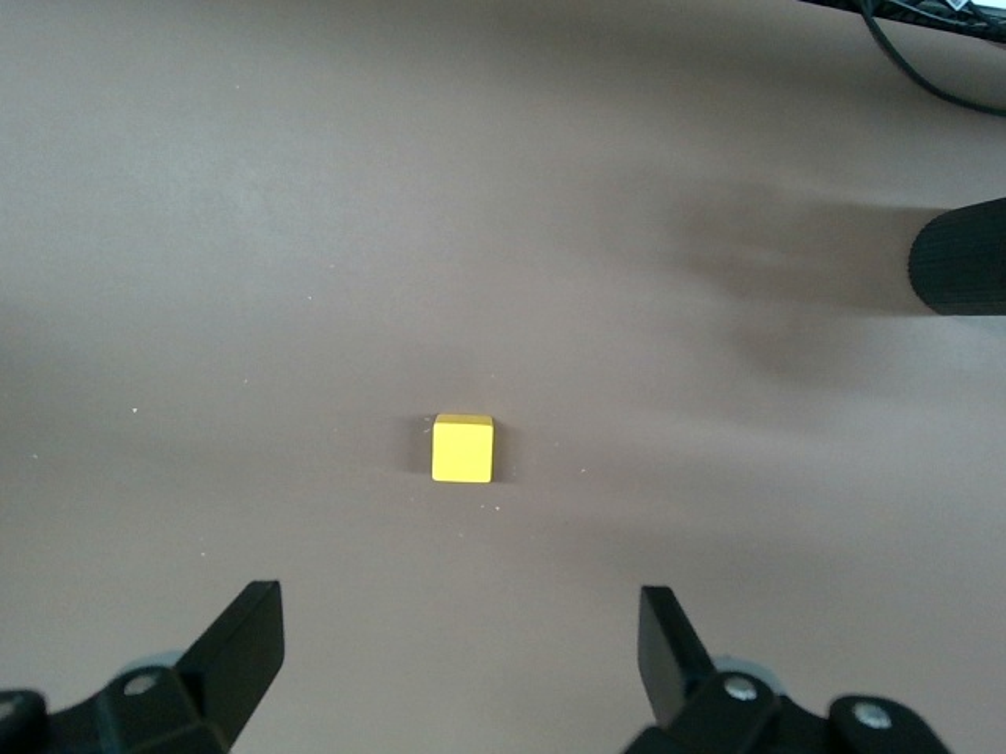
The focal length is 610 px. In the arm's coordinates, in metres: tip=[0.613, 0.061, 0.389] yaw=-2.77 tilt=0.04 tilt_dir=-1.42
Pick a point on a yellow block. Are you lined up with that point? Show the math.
Yellow block: pixel (462, 439)
Spot straight below the gripper: (487, 410)
Gap right in the picture ≈ -0.021 m
Gap up in the picture ≈ -0.018 m
Picture right, in the arm's axes = (cos(yaw), sin(yaw)) = (cos(-2.77), sin(-2.77)) = (-0.932, -0.363)
Picture up, in the arm's axes = (-sin(yaw), cos(yaw)) = (0.363, -0.932)
Move = gap right · picture right + gap up · picture up = -0.021 · (-0.932, -0.363) + (-0.018) · (0.363, -0.932) = (0.013, 0.024) m
Target = tip + move = (0.613, 0.061) + (0.013, 0.024) = (0.626, 0.085) m
Distance to move = √(0.013² + 0.024²) = 0.027 m
Lined up (within 0.02 m)? 0.027 ≥ 0.02, so no
